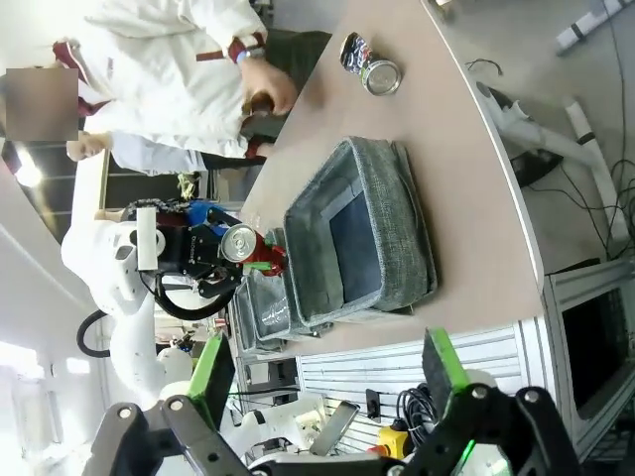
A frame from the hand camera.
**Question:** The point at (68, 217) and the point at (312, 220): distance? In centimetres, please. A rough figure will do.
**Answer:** 635 centimetres

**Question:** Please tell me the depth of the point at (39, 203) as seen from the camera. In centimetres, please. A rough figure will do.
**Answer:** 438 centimetres

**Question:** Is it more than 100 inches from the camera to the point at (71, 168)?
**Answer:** yes

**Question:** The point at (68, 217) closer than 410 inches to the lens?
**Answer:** yes

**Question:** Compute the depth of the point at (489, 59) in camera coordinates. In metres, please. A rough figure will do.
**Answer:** 1.25 metres

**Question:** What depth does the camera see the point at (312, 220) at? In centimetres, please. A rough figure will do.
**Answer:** 69 centimetres

